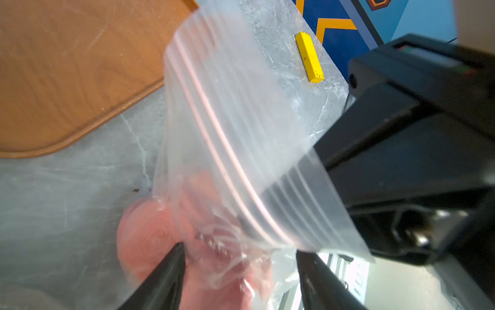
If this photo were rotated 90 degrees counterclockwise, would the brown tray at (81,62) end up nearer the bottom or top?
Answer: bottom
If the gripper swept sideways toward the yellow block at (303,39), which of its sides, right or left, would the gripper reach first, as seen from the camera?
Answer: left
